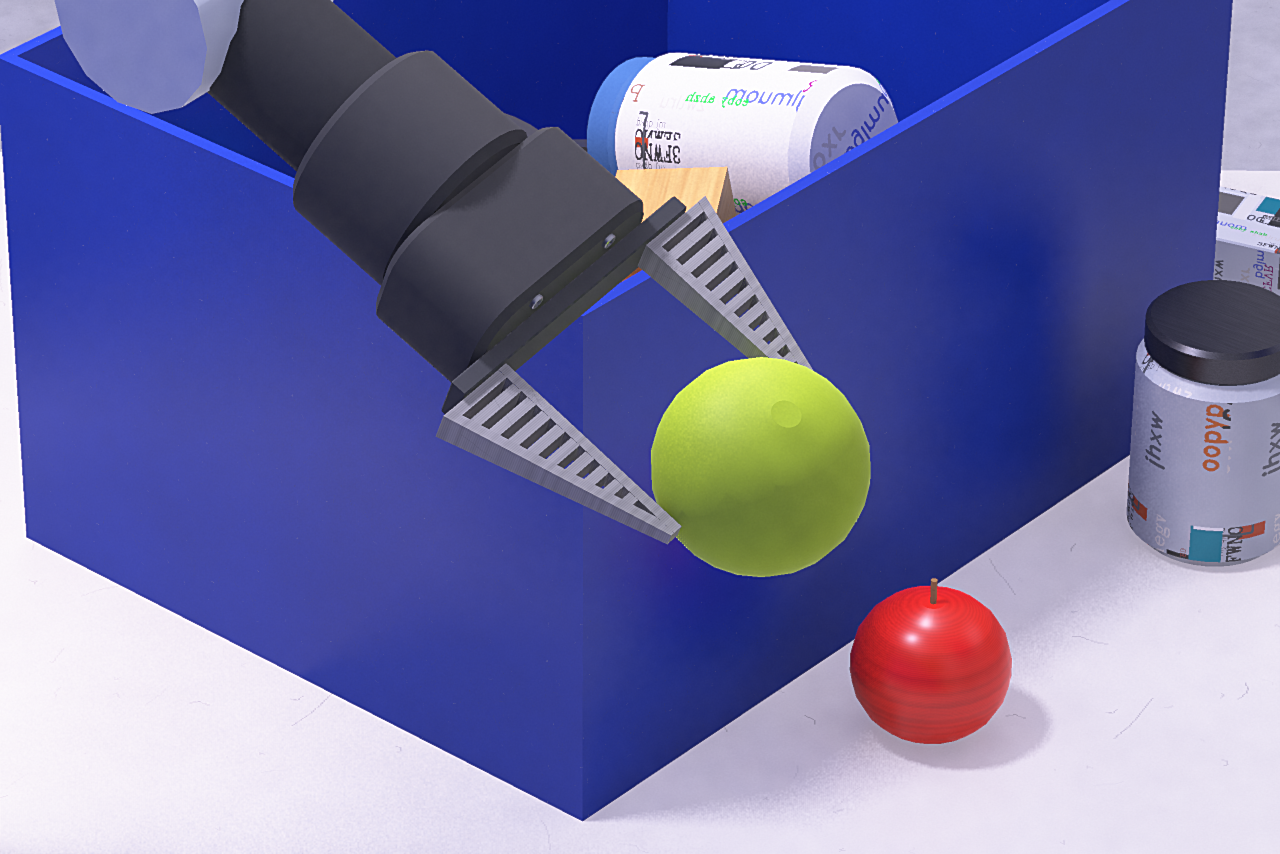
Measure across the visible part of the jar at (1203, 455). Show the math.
Real size ≈ 11.4 cm
Opposite edges: (1203, 281), (1203, 565)
Size in pixels = 565 − 281 = 284 px
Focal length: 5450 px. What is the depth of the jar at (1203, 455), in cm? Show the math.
Distance from the camera = focal length × real size ÷ size in pixels = 5450 × 11.4 ÷ 284 = 218.8 cm
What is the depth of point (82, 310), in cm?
212.8
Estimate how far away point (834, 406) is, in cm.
163.3
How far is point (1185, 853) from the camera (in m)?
2.03
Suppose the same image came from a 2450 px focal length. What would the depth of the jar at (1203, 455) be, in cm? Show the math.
Distance from the camera = focal length × real size ÷ size in pixels = 2450 × 11.4 ÷ 284 = 98.3 cm
